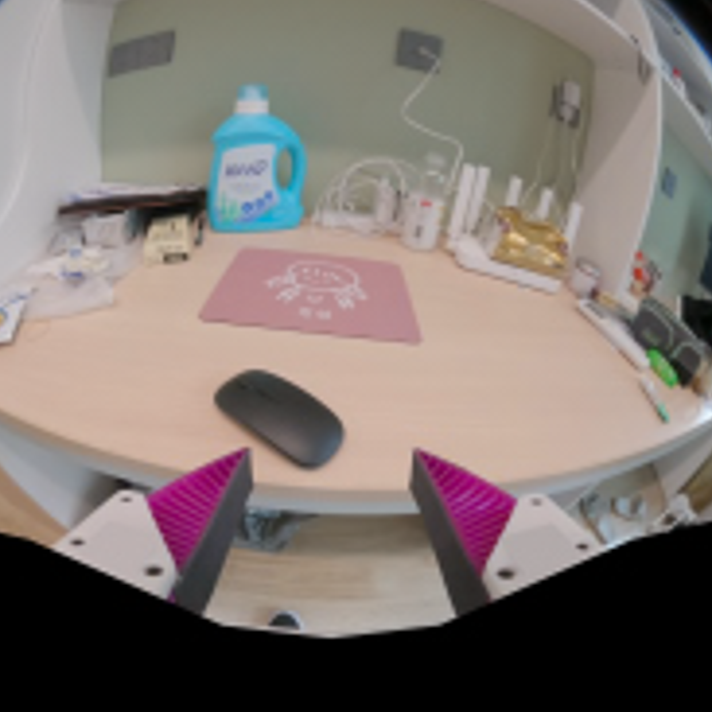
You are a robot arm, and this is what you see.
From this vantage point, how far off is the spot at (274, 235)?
Around 23 in.
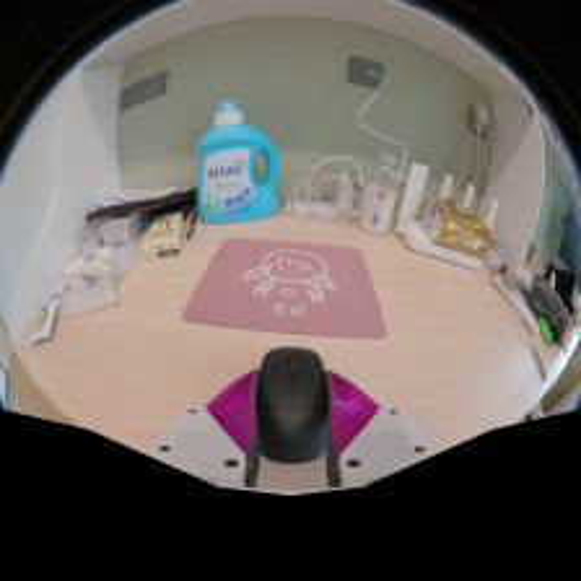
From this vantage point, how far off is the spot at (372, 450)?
Around 3 in.
